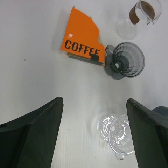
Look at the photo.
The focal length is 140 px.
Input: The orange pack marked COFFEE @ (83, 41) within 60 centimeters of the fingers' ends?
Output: Yes
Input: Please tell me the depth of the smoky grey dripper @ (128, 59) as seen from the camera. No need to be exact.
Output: 44 centimeters
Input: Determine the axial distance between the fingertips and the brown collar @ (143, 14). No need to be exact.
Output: 32 centimeters
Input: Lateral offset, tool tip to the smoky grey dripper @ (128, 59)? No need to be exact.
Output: 11 centimeters to the right
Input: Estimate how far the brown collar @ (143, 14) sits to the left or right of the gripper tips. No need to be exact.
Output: 14 centimeters to the right
